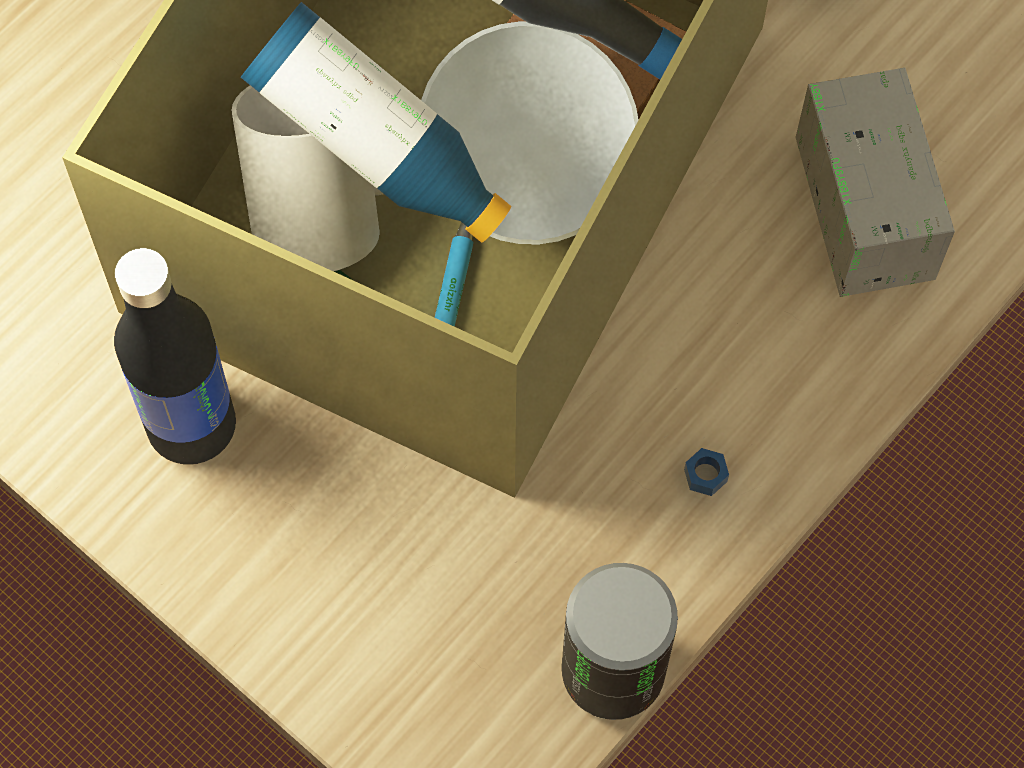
[request] How far apart are the bottle near (171, 363) and the box near (873, 182) in real space, point to point? Use metres.
[reply] 0.48 m
[request] What's the distance from my viewpoint to the marker near (454, 276)? Use metres.
[reply] 1.58 m
[request] Please tell me the depth of the bottle near (171, 363) as seen from the camera. Use metres.
[reply] 1.40 m
[request] If I'm looking through this camera, how far away is the spot at pixel (573, 632)? Use metres.
[reply] 1.37 m
[request] Guess how far the box near (873, 182) is from the lens. Use metres.
[reply] 1.54 m
